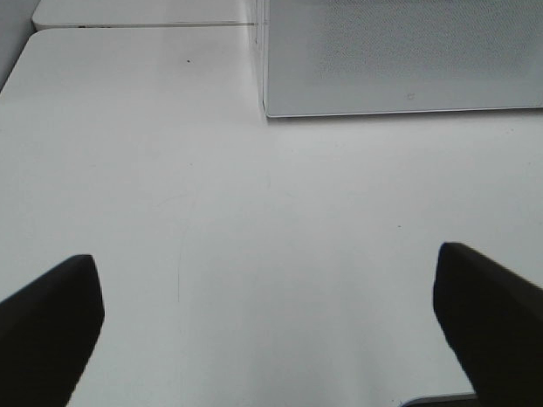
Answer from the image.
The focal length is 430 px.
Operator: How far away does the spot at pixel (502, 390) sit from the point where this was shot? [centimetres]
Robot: 9.5 centimetres
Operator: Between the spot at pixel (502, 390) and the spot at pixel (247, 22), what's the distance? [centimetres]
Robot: 70.5 centimetres
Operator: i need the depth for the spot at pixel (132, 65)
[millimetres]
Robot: 625 millimetres
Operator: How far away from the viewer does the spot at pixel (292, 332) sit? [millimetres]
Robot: 380 millimetres
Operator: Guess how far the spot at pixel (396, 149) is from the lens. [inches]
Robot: 20.6 inches
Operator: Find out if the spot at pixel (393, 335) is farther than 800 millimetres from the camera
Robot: no
